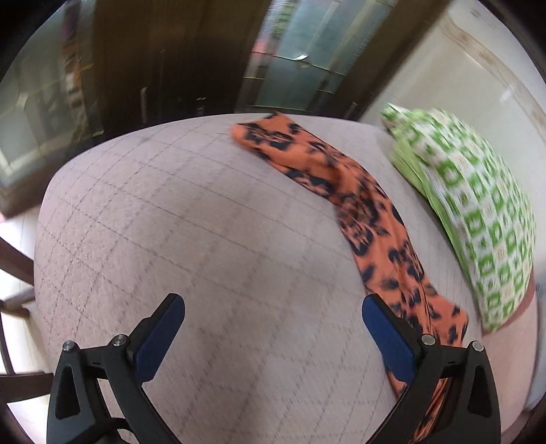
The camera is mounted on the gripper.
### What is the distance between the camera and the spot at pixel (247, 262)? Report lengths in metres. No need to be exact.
Roughly 0.17 m.

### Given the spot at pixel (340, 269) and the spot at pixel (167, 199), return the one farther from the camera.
I'd go with the spot at pixel (340, 269).

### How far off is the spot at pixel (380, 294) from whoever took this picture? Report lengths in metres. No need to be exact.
The depth is 0.19 m.

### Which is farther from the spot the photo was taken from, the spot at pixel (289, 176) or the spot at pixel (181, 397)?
It's the spot at pixel (289, 176).

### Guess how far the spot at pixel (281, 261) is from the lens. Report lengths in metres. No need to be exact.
Roughly 0.18 m from the viewpoint.

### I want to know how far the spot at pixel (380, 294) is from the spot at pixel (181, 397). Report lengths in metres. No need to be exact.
Just about 0.21 m.

